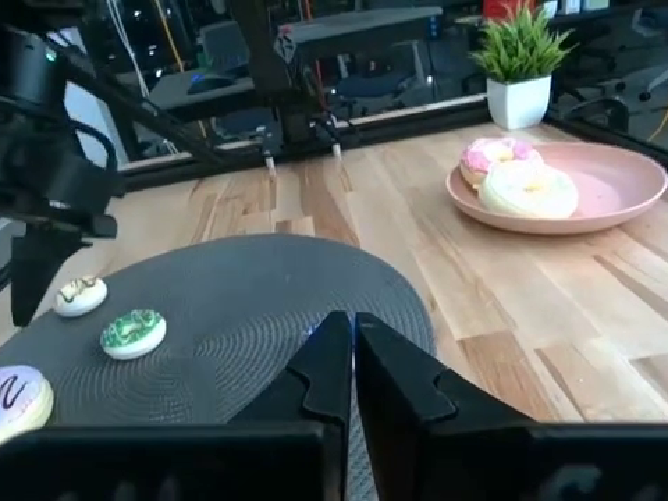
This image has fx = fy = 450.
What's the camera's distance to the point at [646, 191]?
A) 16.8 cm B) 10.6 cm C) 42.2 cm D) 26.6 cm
C) 42.2 cm
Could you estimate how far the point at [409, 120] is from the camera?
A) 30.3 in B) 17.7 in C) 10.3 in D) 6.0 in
A) 30.3 in
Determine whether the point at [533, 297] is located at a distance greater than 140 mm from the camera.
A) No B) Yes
B) Yes
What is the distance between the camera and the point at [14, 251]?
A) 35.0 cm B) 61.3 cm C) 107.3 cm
A) 35.0 cm
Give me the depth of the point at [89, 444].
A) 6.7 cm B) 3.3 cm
B) 3.3 cm
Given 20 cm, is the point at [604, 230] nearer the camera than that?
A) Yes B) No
B) No
